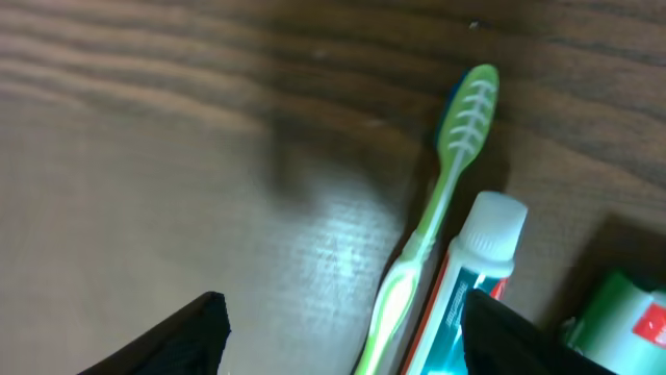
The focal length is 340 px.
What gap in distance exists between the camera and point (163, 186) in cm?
14.2

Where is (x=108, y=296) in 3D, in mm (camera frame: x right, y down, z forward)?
(-110, 52, 162)

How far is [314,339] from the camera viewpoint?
0.496 ft

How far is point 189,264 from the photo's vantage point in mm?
150

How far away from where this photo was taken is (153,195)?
14.4 centimetres

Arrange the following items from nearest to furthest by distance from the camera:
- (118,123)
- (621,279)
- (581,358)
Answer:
(581,358), (621,279), (118,123)

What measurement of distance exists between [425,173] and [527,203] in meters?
0.039

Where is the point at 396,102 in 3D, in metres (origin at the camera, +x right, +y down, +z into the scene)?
(0.022, -0.030, 0.120)

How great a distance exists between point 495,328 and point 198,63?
128mm

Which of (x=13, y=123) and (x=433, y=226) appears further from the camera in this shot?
(x=13, y=123)

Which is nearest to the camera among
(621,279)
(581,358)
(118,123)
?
(581,358)

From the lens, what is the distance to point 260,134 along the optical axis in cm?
13.0

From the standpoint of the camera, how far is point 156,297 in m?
0.158

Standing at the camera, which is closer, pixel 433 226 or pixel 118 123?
pixel 433 226

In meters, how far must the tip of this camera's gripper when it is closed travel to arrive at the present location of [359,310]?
0.053

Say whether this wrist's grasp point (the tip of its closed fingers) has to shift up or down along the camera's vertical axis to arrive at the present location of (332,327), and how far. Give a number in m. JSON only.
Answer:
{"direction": "down", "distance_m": 0.027}

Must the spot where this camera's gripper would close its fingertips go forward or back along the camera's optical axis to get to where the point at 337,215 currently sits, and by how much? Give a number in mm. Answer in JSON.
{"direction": "forward", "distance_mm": 39}

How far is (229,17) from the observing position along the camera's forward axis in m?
0.120

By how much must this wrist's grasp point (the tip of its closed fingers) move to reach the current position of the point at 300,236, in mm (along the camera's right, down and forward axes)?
(-14, -14, 44)

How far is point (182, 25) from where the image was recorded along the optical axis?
123 millimetres

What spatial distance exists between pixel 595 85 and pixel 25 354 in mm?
290

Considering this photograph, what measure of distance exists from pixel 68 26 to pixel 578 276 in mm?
218

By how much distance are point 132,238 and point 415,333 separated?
131mm

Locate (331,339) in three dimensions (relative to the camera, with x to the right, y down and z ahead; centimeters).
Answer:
(-0.2, 6.7, 15.0)

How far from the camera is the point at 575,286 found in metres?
0.128

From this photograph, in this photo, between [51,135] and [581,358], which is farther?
[51,135]

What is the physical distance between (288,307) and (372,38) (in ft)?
0.375
